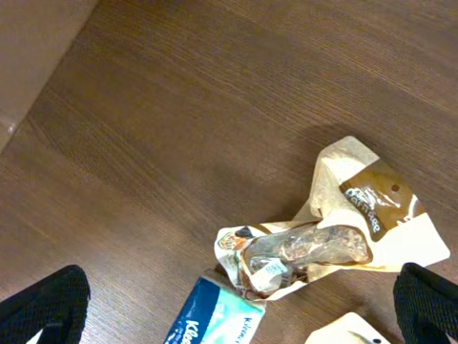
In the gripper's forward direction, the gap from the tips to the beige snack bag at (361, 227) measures 175 mm.
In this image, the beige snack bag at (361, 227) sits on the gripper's right.
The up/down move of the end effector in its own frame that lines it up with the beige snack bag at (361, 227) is 107 mm down.
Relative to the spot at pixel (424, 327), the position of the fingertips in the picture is higher.
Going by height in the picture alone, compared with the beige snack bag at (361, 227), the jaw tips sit lower.
